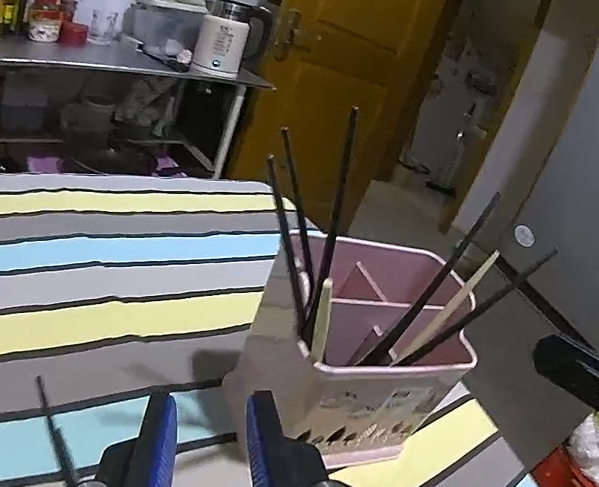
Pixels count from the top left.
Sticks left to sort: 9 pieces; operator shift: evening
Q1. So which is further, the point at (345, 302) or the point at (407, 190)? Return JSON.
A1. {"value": "point at (407, 190)"}

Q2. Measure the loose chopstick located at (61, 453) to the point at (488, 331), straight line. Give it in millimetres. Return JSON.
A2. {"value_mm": 1150}

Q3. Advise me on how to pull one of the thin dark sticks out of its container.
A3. Grip its upper end and lift along its slant.

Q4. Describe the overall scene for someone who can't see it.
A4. A pink, divided holder with dark and pale sticks in it stands on a table with a striped cloth. Behind it are a metal-topped table with a kettle and jars, and a brown door. Two gripper fingers reach in from the bottom edge.

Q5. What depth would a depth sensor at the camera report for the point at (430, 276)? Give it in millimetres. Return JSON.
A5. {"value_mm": 361}

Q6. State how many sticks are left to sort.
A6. There are 9 pieces left to sort.

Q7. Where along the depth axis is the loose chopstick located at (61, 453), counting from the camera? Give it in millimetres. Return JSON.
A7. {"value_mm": 236}

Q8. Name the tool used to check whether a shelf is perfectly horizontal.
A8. A spirit level

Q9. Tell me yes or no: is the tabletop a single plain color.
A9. No, it is covered in stripes of several colors.

